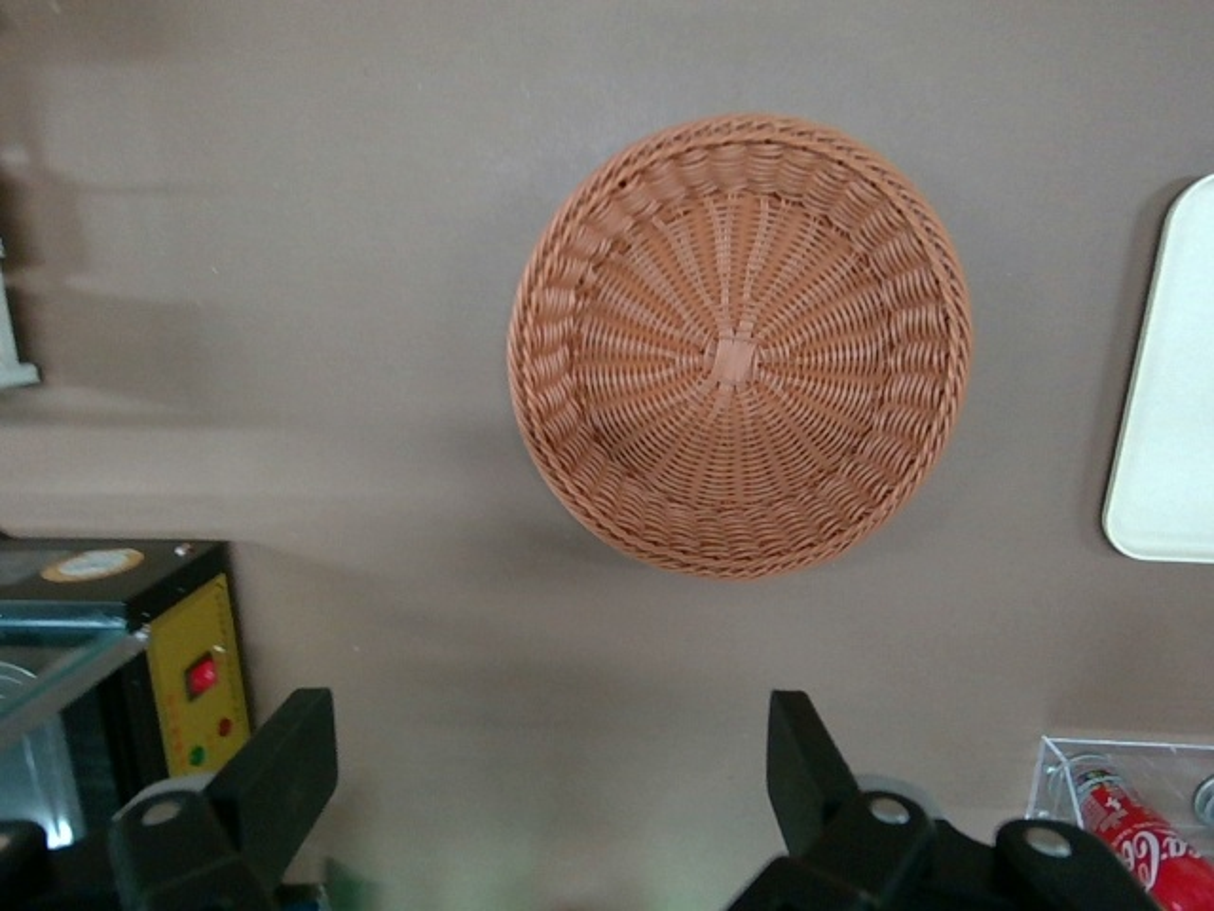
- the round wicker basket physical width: 0.292 m
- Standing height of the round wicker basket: 0.056 m
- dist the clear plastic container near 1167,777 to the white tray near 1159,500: 0.228 m
